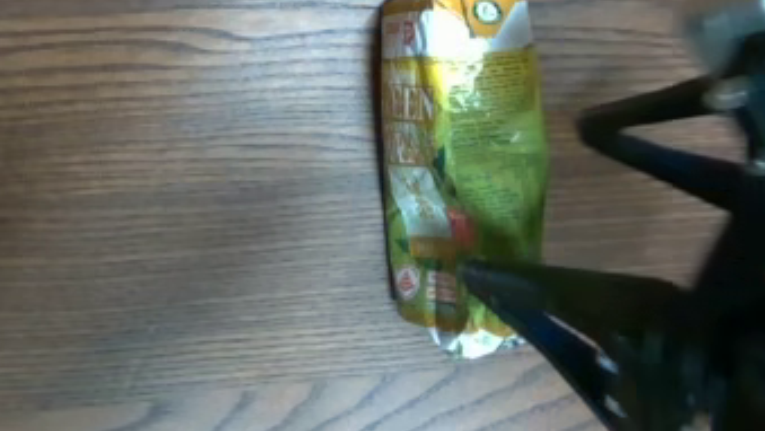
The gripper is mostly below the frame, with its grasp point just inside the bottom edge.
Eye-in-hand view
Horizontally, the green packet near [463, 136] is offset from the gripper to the right.
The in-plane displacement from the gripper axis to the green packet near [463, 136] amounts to 2.1 inches to the right and 1.4 inches down.
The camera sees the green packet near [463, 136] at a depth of 10.2 inches.
